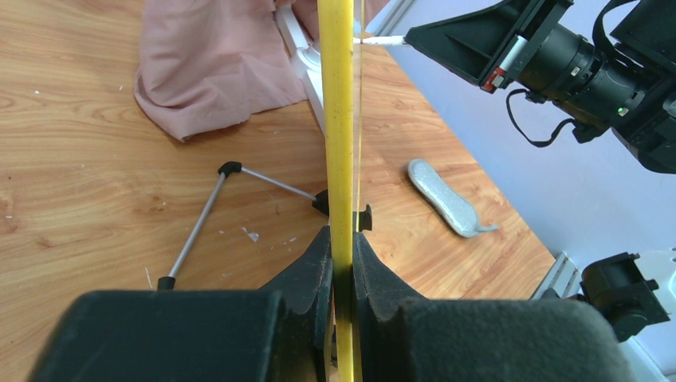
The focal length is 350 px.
Is point <339, 305> in excess of 20cm from the lens? (yes/no) Answer: no
Distance of point <315, 95> from the lens? No need to be exact. Reply in plain English. Answer: Point <315, 95> has a depth from the camera of 50cm.
Point <295, 66>: less than 20cm from camera? (yes/no) Answer: no
I need the depth offset of point <630, 177> relative to point <84, 169>, please. No need to be exact. Reply in plain English. Answer: The depth gap between point <84, 169> and the farther point <630, 177> is 40cm.
Is it point <641, 112> or point <430, 241> that's farther from the camera? Reply in plain English. Answer: Depth comparison of point <641, 112> and point <430, 241>: the farther is point <430, 241>.
